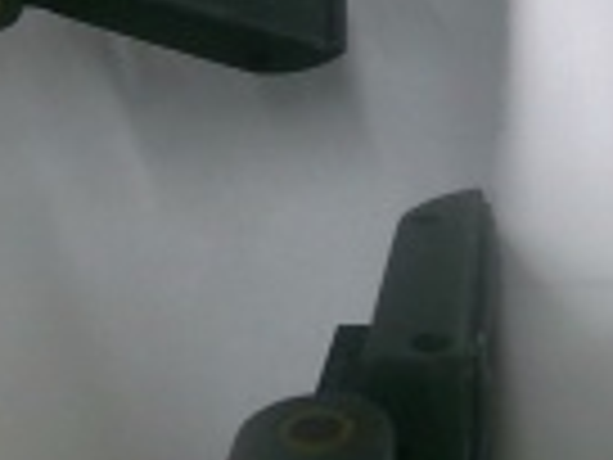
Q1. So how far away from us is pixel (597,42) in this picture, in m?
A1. It's 0.077m away.

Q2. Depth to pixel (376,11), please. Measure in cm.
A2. That's 16.6cm.

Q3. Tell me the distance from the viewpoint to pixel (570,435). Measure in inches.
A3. The depth is 2.9in.

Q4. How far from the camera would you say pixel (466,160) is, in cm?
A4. Maybe 15.5cm.

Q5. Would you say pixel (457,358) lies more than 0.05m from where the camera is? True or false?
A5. True

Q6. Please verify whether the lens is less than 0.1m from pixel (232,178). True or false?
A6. False

